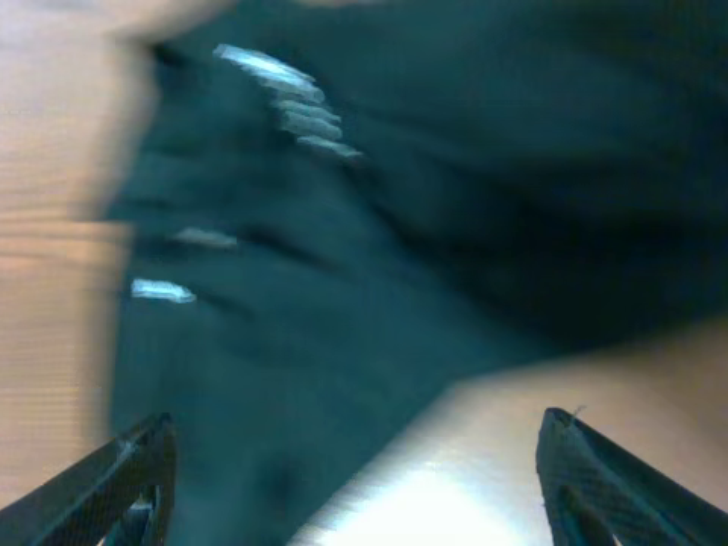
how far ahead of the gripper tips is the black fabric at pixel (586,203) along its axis 14.8 centimeters.
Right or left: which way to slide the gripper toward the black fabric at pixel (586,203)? Right.
